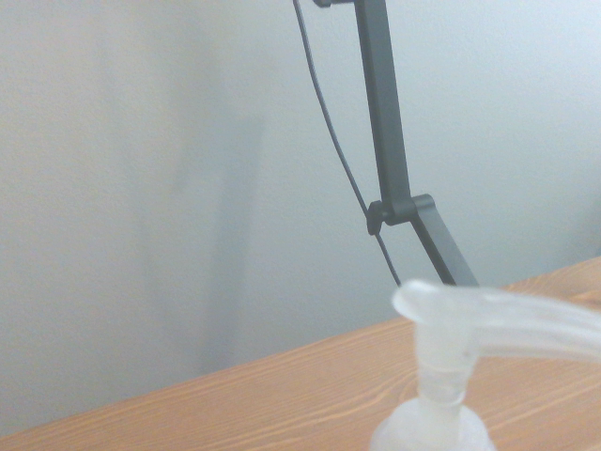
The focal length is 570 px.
please estimate depth for pixel (210, 398)
(in millimetres)
370 mm
I want to know how far pixel (35, 194) is from the camera. (in millimetres)
573 mm
Depth reading at pixel (138, 230)? (in millimetres)
628 mm
